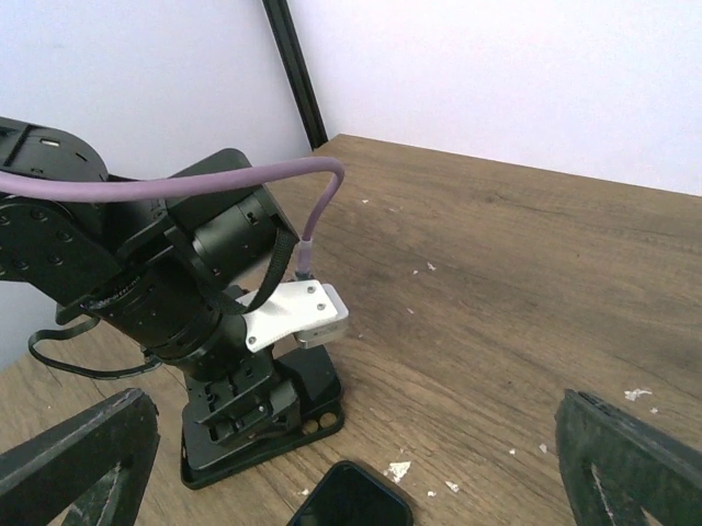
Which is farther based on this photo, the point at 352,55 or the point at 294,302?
the point at 352,55

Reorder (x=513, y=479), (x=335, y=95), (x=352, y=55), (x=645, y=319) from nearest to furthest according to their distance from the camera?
(x=513, y=479) → (x=645, y=319) → (x=352, y=55) → (x=335, y=95)

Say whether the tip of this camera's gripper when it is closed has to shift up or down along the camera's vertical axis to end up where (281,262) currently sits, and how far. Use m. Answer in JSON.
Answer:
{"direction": "up", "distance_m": 0.035}

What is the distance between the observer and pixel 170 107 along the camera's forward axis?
0.667 metres

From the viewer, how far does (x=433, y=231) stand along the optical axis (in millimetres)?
550

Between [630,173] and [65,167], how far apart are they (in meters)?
0.577

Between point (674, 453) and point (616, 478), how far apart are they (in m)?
0.013

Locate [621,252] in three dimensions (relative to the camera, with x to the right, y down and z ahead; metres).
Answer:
(0.287, -0.011, 0.447)

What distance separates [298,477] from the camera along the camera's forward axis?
1.160 ft

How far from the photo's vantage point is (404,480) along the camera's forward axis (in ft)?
1.086

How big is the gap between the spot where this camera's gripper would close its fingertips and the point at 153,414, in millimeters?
46

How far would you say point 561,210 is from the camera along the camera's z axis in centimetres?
52.0

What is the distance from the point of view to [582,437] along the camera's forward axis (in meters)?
0.084

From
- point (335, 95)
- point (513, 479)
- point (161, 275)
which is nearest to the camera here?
point (161, 275)

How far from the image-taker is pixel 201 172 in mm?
243

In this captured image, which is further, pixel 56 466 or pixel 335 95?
pixel 335 95

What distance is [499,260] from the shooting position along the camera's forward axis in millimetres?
483

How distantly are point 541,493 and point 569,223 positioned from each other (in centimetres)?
31.5

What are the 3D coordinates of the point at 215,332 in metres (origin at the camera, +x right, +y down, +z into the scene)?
(-0.088, 0.046, 0.283)

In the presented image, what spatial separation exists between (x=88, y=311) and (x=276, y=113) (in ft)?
2.155

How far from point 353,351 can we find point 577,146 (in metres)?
0.386

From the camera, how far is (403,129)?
0.729 meters

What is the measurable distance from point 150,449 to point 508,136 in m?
0.613

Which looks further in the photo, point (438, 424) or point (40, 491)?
point (438, 424)

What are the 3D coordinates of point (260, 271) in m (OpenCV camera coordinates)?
(-0.117, 0.011, 0.567)

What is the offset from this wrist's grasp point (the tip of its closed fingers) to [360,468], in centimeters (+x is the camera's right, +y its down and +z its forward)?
(0.7, 12.8, 24.0)

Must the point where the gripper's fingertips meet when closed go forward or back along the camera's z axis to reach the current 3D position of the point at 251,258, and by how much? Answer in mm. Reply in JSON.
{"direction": "forward", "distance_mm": 159}
